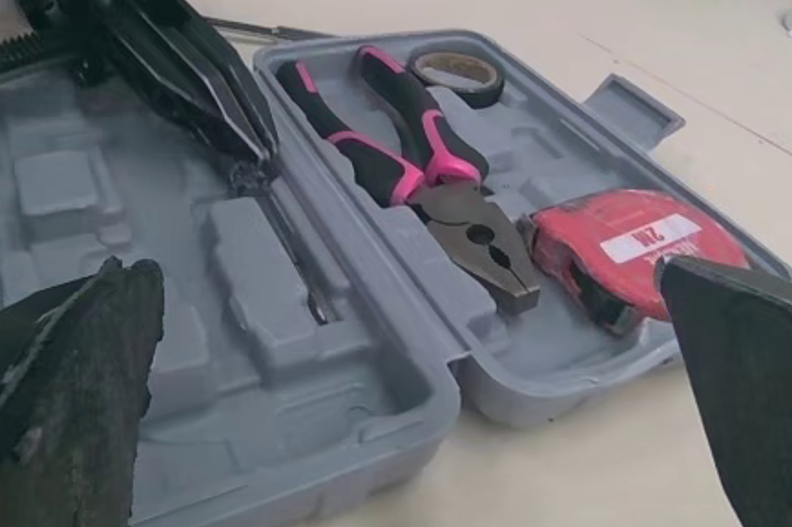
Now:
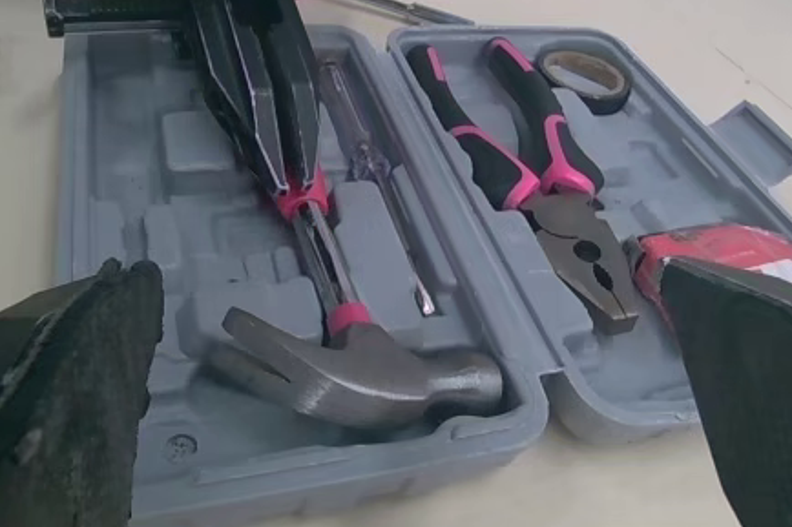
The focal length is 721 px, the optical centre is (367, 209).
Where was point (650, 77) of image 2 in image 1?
[522, 67]
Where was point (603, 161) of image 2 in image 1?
[485, 148]
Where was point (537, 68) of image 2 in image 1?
[409, 70]
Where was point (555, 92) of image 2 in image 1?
[430, 90]
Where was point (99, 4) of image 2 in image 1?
moved
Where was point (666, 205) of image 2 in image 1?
[553, 181]
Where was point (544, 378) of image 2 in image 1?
[452, 365]
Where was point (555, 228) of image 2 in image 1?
[445, 217]
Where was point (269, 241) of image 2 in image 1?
hidden
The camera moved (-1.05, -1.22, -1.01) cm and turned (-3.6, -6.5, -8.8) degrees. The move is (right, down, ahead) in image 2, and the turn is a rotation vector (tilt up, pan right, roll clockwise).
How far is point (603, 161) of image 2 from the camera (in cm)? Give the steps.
In image 1: (485, 148)
Lens distortion: small
Without the rotation = (485, 148) rotated by (3.6, 6.5, 8.8) degrees = (584, 126)
Parallax in y = 126 − 161 = -35 px
Pixels from centre = 126 − 209 = -83 px
Depth = (focal length × move down − pixels from centre × move ahead) ÷ parallax = (721 × (-1.22) − (-83) × (-1.01)) ÷ (-35) = (-879.62 − 83.83) ÷ (-35) = -963.45 ÷ (-35) = 27.5 cm
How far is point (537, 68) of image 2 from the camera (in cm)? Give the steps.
In image 1: (409, 70)
Lens distortion: small
Without the rotation = (409, 70) rotated by (3.6, 6.5, 8.8) degrees = (518, 35)
Parallax in y = 35 − 68 = -33 px
Pixels from centre = 35 − 209 = -174 px
Depth = (focal length × move down − pixels from centre × move ahead) ÷ parallax = (721 × (-1.22) − (-174) × (-1.01)) ÷ (-33) = (-879.62 − 175.74) ÷ (-33) = -1055.36 ÷ (-33) = 32.0 cm
